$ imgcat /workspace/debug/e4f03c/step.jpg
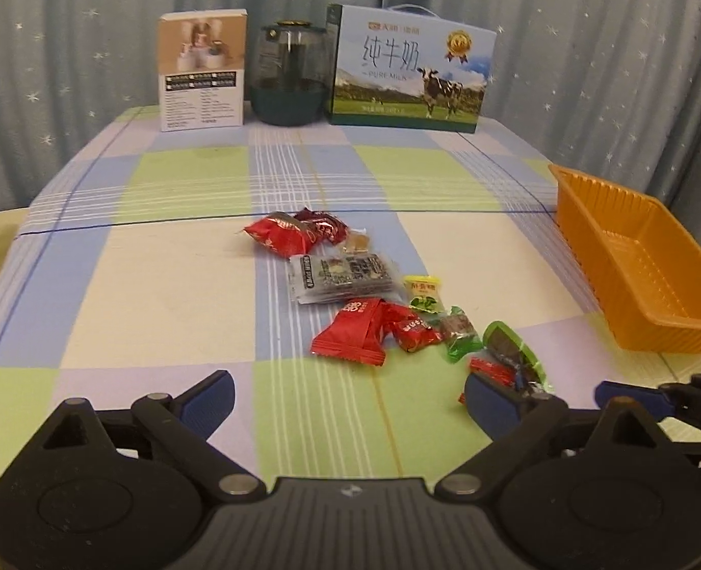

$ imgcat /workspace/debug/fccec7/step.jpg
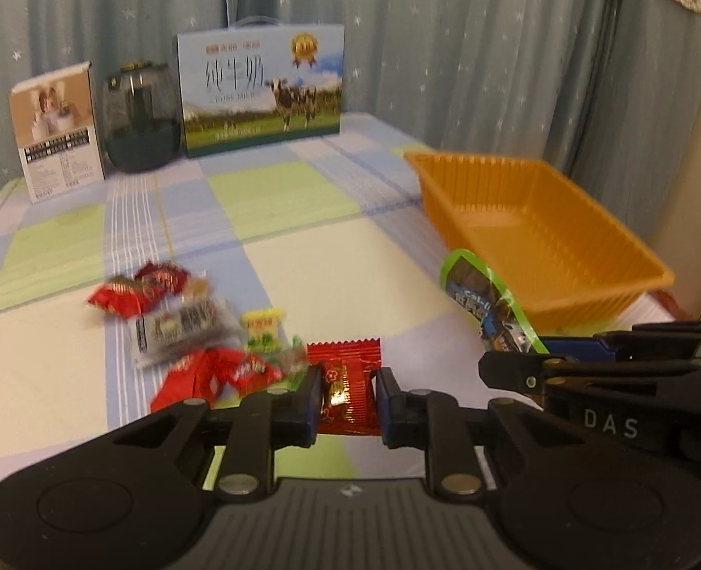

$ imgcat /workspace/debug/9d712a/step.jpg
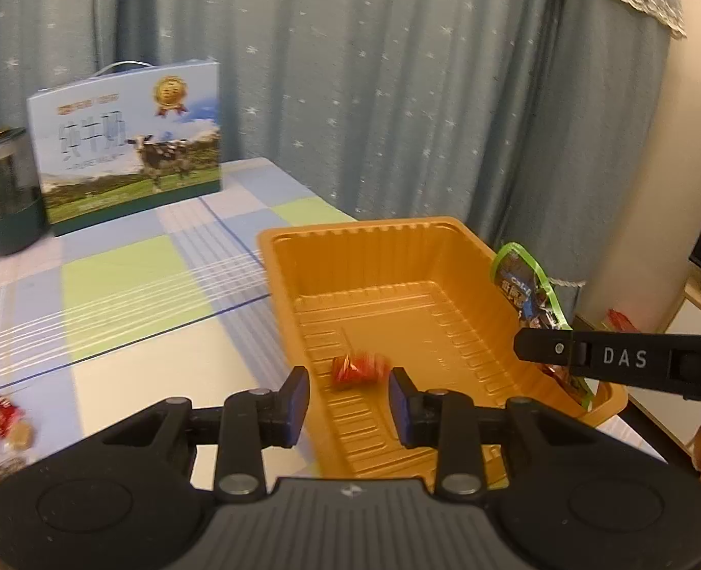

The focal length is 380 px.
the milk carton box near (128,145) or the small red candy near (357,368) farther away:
The milk carton box
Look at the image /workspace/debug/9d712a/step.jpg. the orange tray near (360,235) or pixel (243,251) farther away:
Pixel (243,251)
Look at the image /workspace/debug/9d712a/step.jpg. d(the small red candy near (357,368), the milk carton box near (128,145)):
16.5 in
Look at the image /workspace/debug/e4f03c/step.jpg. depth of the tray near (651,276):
14.9 in
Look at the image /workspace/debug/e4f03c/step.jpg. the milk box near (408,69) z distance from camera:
21.2 in
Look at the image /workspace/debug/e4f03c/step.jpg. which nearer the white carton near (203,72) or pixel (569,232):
Pixel (569,232)
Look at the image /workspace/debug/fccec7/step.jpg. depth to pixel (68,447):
7.4 in
